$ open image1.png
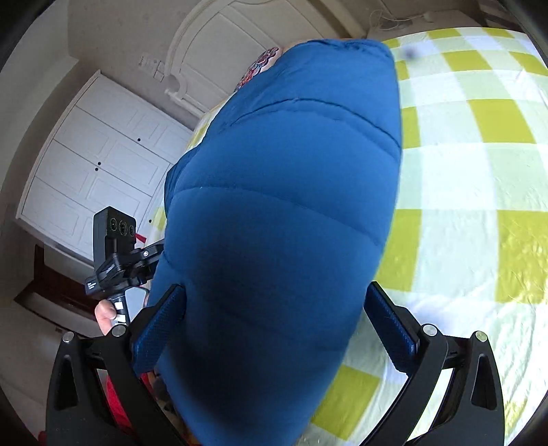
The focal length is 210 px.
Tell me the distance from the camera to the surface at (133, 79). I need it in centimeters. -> 126 cm
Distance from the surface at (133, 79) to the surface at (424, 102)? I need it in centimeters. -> 227 cm
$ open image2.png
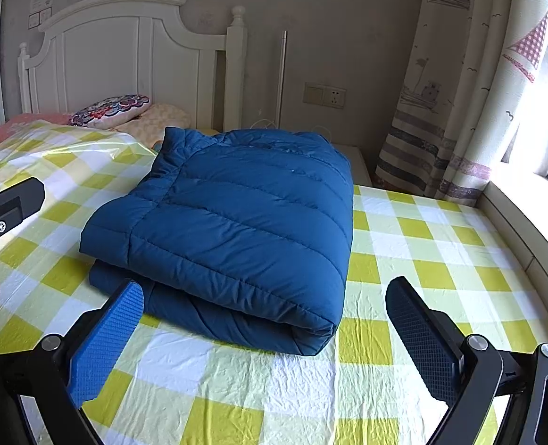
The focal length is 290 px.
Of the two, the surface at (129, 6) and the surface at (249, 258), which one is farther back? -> the surface at (129, 6)
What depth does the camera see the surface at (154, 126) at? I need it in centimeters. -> 97 cm
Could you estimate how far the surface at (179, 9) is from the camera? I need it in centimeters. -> 94 cm
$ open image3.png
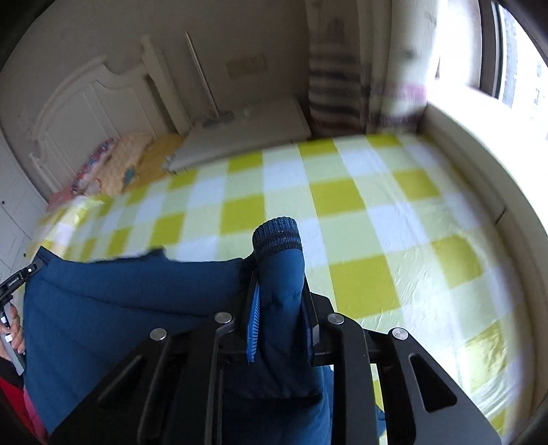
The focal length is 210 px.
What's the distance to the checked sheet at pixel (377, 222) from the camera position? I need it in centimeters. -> 21 cm
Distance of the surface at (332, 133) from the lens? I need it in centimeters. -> 64 cm
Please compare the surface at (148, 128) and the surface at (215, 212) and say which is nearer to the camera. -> the surface at (215, 212)
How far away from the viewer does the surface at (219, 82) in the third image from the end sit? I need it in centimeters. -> 118 cm
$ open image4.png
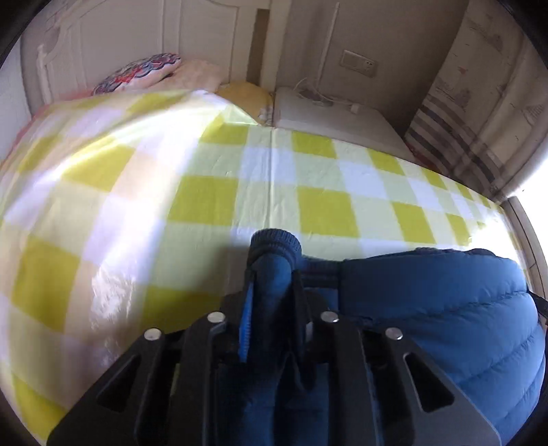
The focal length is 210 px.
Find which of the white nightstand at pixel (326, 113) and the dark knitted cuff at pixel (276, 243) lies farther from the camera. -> the white nightstand
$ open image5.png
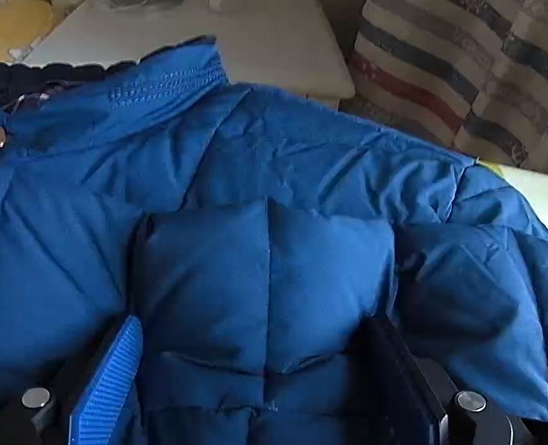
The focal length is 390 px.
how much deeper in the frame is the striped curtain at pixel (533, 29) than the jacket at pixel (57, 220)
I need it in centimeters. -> 22 cm
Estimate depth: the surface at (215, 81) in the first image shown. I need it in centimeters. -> 117 cm
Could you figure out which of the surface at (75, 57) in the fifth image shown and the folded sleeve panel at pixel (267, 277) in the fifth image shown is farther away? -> the surface at (75, 57) in the fifth image shown
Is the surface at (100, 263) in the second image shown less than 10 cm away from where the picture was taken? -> no
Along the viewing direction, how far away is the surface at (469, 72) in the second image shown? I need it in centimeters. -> 53 cm
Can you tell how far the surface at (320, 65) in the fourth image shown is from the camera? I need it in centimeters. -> 67 cm
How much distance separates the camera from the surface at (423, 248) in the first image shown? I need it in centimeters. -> 12 cm
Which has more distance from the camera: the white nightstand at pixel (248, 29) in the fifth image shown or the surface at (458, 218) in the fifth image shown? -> the white nightstand at pixel (248, 29) in the fifth image shown
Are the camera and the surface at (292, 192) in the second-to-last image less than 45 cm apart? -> yes
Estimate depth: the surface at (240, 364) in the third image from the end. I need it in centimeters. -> 7 cm
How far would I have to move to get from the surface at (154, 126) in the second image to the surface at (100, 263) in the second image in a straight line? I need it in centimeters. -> 86 cm
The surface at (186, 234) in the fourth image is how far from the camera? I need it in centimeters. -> 15 cm
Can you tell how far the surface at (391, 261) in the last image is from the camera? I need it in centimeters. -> 13 cm
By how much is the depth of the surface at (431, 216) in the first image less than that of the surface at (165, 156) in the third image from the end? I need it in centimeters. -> 63 cm
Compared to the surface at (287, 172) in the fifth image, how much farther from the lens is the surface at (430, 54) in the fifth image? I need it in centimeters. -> 37 cm
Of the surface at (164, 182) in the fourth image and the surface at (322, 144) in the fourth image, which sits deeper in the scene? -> the surface at (322, 144) in the fourth image
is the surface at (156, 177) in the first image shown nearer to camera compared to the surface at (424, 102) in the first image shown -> no
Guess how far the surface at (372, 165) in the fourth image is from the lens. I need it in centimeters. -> 25 cm
